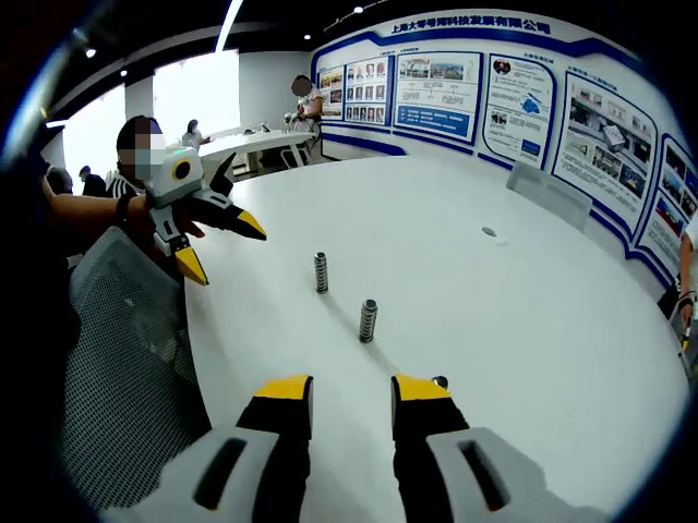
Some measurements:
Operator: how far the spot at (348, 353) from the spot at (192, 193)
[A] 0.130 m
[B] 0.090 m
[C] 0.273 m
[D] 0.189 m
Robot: C
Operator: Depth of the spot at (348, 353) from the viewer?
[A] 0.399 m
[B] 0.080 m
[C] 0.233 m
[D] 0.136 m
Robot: C
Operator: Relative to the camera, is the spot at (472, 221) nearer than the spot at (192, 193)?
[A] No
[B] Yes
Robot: A
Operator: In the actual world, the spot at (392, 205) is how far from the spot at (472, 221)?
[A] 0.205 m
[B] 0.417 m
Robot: A
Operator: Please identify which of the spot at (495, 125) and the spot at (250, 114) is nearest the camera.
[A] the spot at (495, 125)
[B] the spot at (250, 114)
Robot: A
